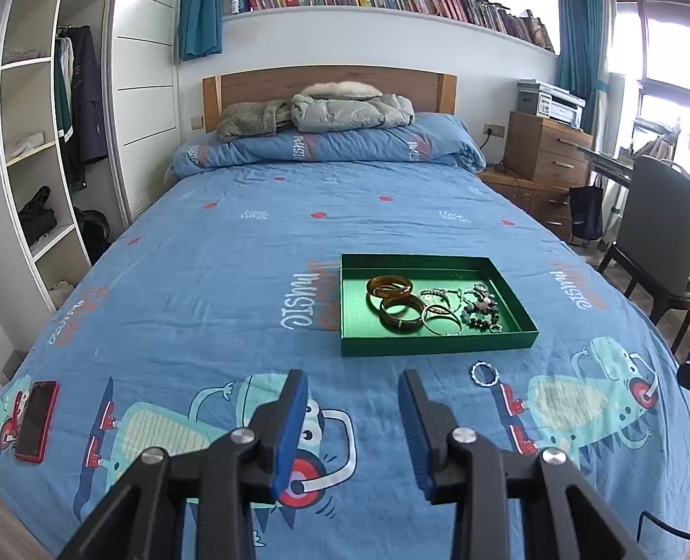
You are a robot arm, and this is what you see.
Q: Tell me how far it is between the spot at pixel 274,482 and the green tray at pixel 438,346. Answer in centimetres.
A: 36.9
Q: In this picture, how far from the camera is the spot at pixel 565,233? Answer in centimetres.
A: 179.8
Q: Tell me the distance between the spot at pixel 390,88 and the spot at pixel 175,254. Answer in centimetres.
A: 160.6
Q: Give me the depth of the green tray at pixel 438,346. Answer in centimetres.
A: 40.1
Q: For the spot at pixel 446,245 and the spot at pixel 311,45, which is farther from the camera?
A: spot at pixel 311,45
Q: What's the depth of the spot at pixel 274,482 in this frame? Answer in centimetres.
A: 6.5
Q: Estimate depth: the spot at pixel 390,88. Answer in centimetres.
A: 160.8
